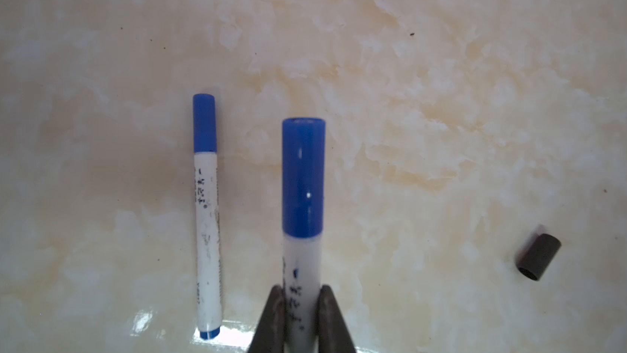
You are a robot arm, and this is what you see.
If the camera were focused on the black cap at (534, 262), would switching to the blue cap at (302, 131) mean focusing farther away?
no
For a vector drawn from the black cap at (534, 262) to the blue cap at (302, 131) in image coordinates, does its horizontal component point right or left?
left
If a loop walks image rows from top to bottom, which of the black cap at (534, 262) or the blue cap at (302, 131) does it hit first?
the blue cap
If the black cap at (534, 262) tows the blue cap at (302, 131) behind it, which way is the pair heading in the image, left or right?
right
